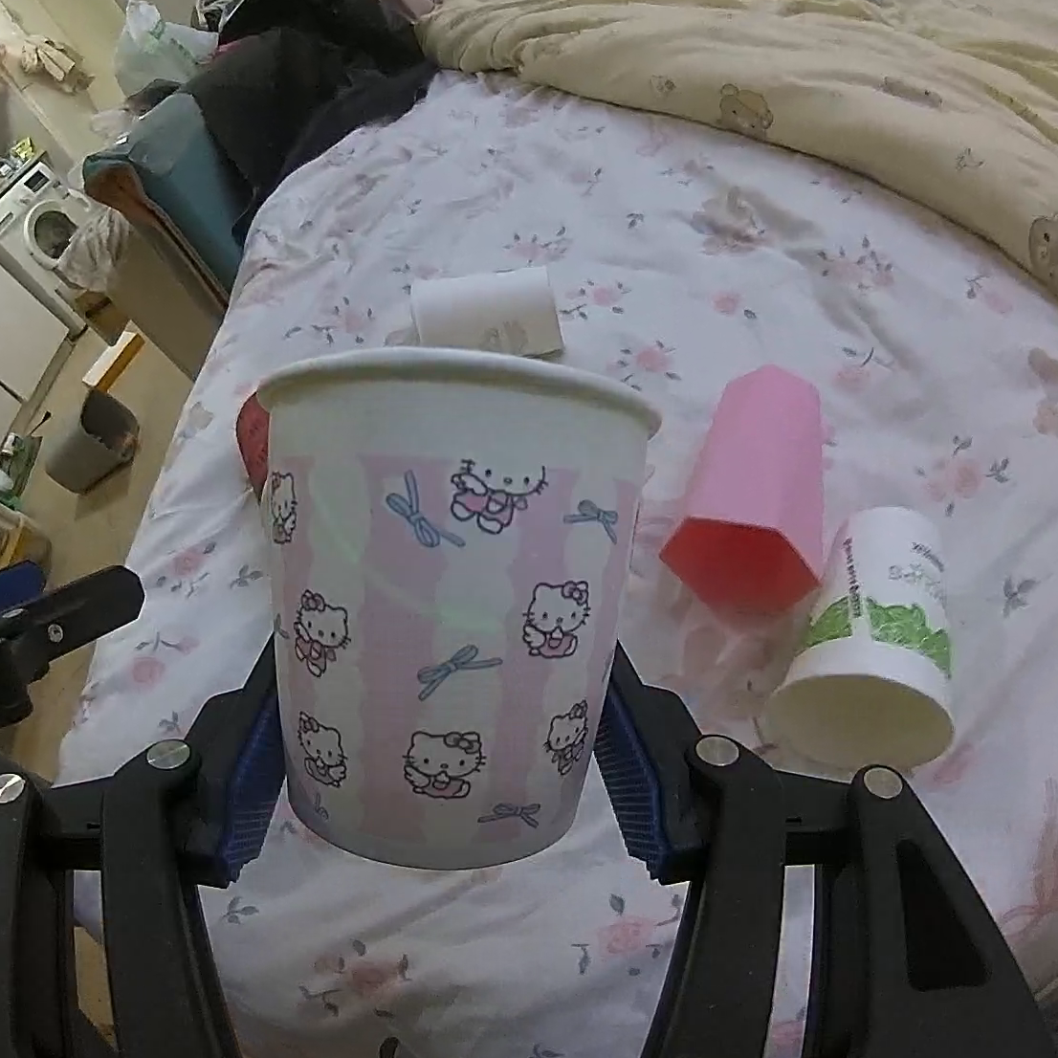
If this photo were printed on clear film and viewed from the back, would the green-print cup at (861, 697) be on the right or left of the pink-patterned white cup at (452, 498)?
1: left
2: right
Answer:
1
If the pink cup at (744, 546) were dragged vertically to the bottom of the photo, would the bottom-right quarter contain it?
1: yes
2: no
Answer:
1
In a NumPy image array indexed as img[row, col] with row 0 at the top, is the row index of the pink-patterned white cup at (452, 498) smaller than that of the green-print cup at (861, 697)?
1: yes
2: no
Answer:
1
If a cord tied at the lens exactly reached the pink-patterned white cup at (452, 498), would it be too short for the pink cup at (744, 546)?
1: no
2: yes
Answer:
2
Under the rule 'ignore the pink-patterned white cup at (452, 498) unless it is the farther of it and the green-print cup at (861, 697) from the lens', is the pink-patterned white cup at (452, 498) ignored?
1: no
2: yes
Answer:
2
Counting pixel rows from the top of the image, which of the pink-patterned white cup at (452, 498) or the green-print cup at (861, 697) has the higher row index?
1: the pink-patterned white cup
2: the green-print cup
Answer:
2
